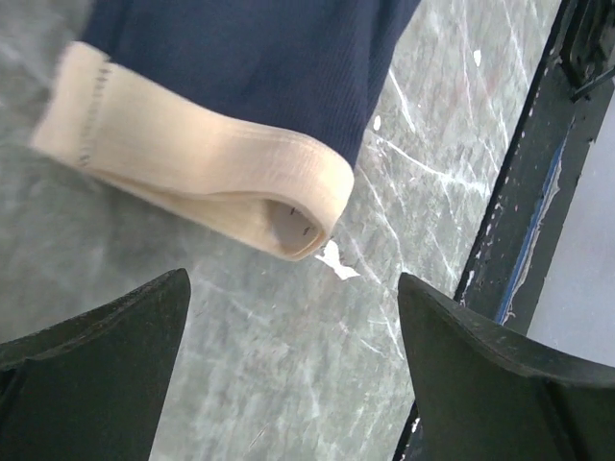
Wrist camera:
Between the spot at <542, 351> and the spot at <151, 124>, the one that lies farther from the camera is the spot at <151, 124>.
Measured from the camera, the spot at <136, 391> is 106 mm away.
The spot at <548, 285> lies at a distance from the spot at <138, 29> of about 400 mm.
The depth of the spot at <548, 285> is 393 mm.
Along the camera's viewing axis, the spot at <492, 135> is 309 mm out.
